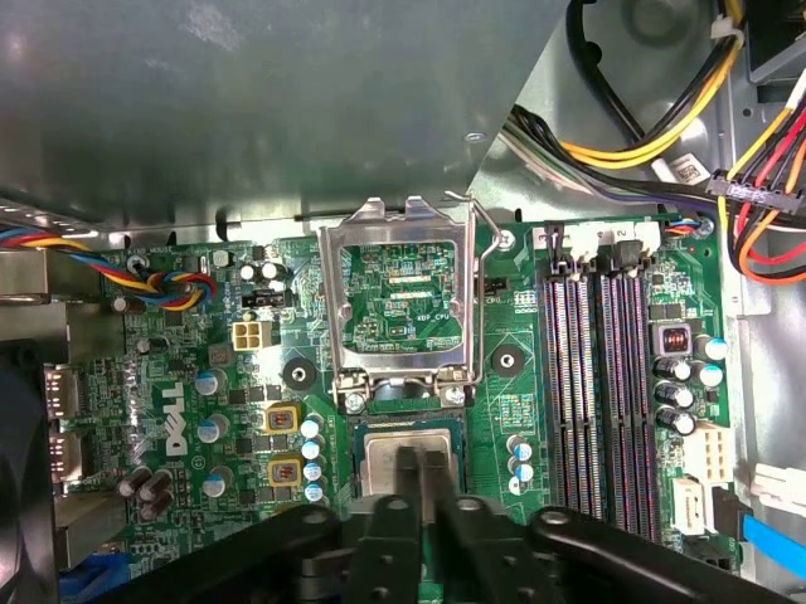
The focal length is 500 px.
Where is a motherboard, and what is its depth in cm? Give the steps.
Location: (231, 415)
Edge pixels: (58, 427), (726, 391)
Span in the image = √((726 - 58)² + (427 - 391)²) = 669 px
True span ≈ 24.7 cm
Distance = focal length × true span / span in the image = 500 × 24.7 / 669 = 18.5 cm
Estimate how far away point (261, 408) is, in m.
0.182
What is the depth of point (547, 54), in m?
0.192
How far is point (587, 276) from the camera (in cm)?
17.8
